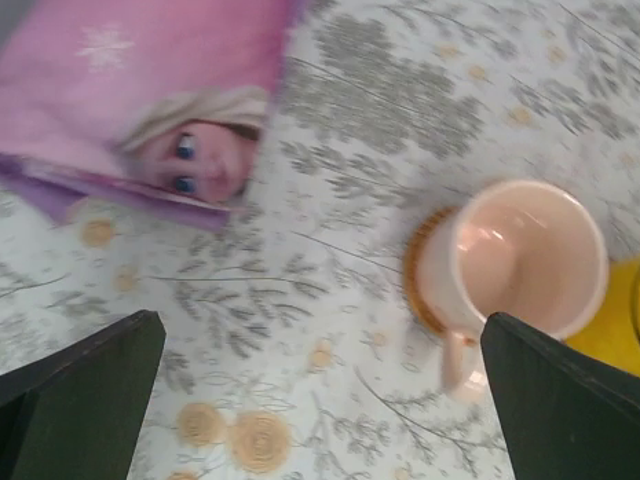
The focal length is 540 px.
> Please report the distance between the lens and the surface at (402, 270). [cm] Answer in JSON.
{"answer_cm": 37.1}
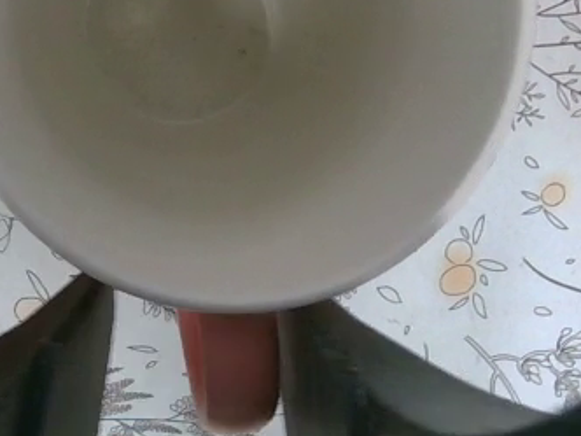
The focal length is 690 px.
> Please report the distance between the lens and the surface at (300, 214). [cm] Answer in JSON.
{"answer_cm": 10.2}
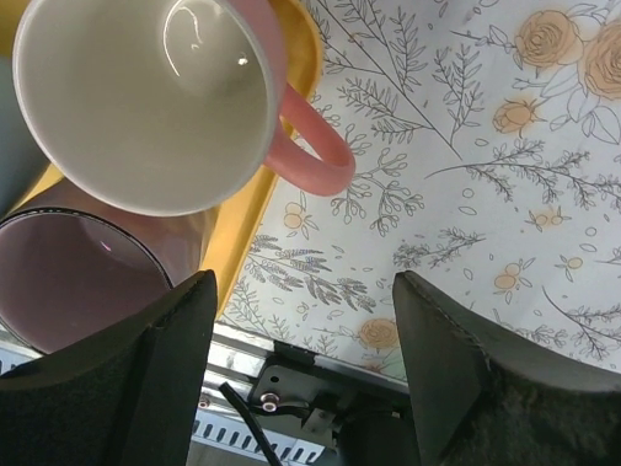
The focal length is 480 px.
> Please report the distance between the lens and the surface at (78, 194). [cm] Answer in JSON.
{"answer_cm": 19.6}
